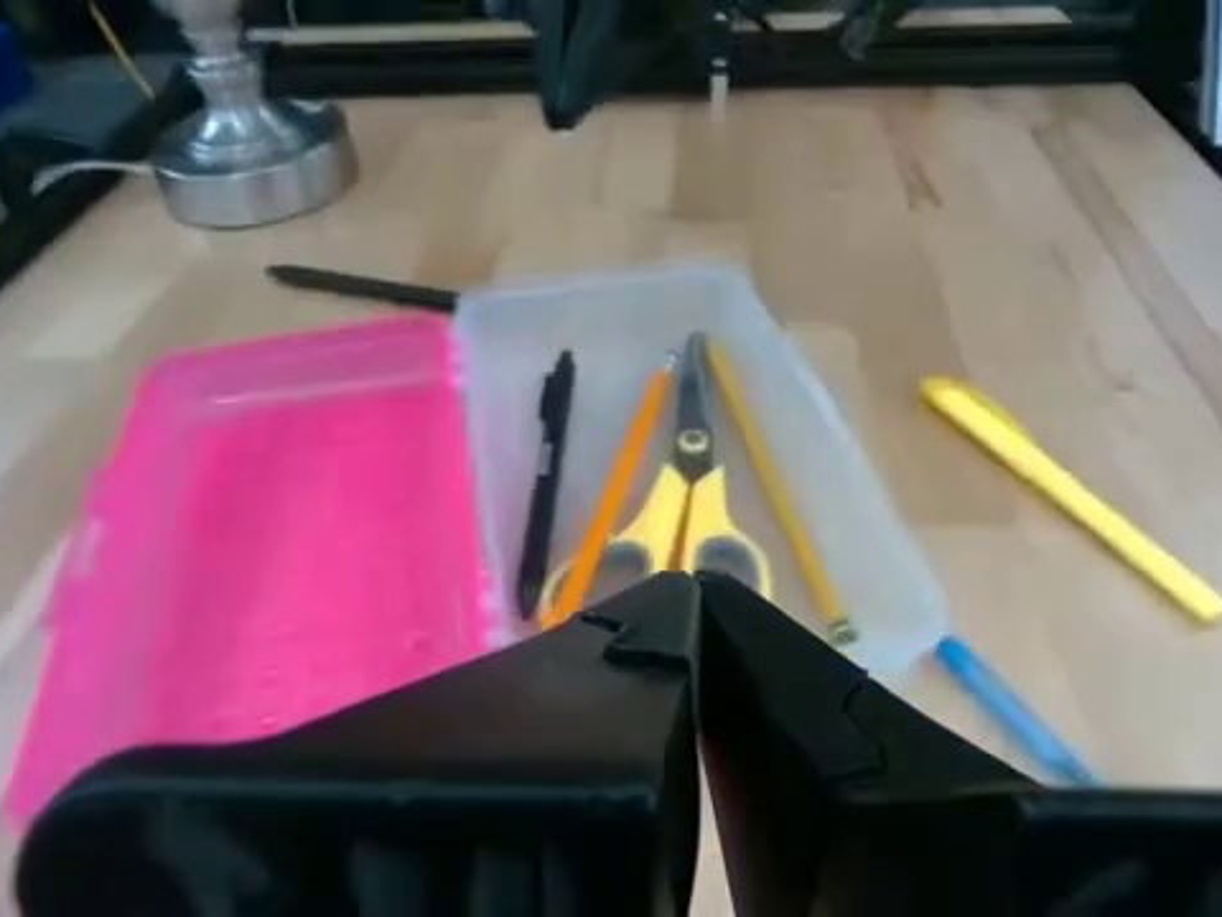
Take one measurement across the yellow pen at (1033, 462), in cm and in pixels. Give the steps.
True size ≈ 13.8 cm
Endpoints: (930, 378), (1220, 614)
Size in pixels = √((1220 - 930)² + (614 - 378)²) = 374 px
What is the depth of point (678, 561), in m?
0.292
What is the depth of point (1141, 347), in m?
0.384
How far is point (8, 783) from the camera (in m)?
0.258
